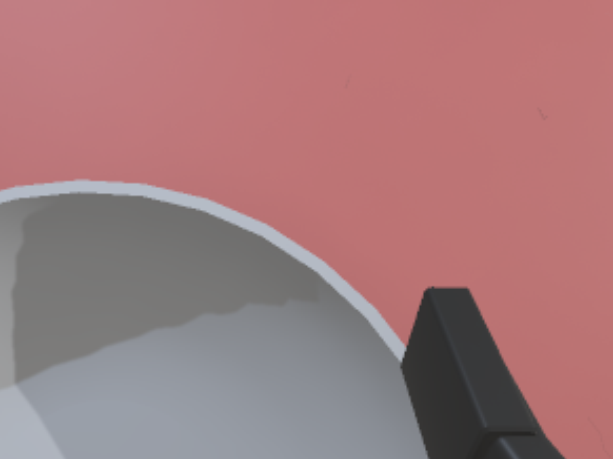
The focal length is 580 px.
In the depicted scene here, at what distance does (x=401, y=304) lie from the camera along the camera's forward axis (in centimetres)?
17.7

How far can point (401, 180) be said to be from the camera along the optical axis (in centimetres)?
18.5

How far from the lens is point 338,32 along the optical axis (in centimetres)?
19.4

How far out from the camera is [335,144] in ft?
0.607

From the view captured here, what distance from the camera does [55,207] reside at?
13.3cm

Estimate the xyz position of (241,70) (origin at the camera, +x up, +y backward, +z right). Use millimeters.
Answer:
(52, -187, -22)

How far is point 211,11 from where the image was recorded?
0.190 meters

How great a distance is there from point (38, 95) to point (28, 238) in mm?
61

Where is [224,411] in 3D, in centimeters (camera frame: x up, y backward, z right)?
(-5.0, -15.9, -2.3)

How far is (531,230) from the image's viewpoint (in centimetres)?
18.7

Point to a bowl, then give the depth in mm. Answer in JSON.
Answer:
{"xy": [125, 426], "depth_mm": 156}

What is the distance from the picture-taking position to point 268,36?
190mm
